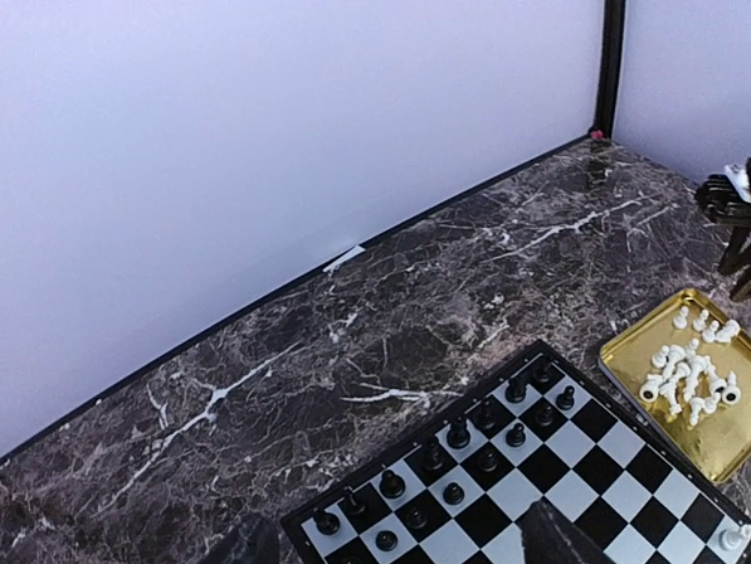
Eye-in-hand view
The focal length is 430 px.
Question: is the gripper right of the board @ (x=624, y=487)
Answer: no

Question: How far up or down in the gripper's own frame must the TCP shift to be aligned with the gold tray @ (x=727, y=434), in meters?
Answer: down: 0.143m

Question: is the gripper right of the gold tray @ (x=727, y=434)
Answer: no

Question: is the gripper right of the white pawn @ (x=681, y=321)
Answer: no

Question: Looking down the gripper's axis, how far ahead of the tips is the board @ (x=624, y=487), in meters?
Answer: 0.136m

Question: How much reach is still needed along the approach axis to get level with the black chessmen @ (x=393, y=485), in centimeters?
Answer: 15.8cm

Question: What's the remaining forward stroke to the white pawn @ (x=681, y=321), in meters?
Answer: 0.284m

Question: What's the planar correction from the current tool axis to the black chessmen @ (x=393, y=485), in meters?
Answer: left: 0.002m and down: 0.158m

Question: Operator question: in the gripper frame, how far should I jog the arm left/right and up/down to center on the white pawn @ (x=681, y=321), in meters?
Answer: right: 0.301m and down: 0.087m

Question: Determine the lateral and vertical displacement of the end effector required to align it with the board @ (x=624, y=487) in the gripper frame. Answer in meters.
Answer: right: 0.176m and down: 0.156m

